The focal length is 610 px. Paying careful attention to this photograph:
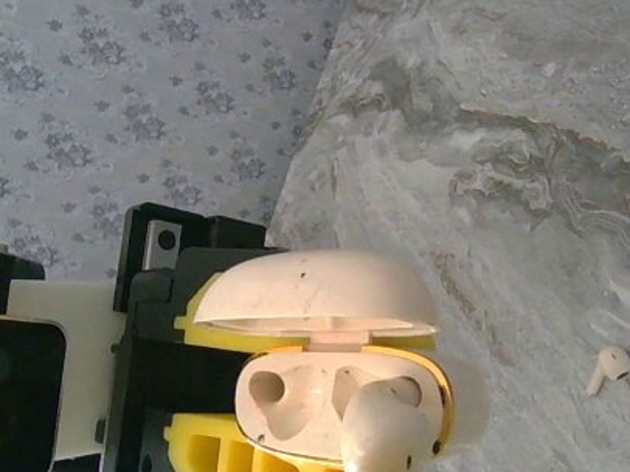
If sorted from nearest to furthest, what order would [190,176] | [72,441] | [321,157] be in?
[72,441] → [321,157] → [190,176]

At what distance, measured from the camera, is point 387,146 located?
567 millimetres

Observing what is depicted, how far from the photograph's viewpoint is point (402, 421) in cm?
9.5

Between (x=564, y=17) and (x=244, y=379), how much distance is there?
389mm

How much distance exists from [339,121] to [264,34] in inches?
6.80

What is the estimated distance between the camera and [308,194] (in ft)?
2.215

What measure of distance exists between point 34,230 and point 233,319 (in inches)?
24.65

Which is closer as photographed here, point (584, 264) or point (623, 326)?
point (623, 326)

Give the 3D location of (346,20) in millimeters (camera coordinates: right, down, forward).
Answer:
(38, -247, 719)

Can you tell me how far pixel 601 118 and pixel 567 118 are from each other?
0.087 ft

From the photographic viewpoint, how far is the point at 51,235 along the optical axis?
68.5 centimetres

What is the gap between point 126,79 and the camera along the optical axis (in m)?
0.694

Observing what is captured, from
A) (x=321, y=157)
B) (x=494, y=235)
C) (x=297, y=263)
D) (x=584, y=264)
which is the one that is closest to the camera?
(x=297, y=263)

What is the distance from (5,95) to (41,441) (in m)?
0.586

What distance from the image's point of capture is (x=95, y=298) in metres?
0.185

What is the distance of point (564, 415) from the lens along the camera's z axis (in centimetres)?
32.5

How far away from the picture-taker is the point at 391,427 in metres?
0.094

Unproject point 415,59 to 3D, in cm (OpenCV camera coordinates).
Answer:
(9.3, -16.2, 56.9)

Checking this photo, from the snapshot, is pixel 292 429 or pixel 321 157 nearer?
pixel 292 429

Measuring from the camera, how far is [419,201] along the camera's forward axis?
1.640ft

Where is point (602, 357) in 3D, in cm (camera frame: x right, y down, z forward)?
(15.3, 6.5, 30.8)

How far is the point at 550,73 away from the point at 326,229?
10.70 inches

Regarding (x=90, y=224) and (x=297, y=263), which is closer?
(x=297, y=263)
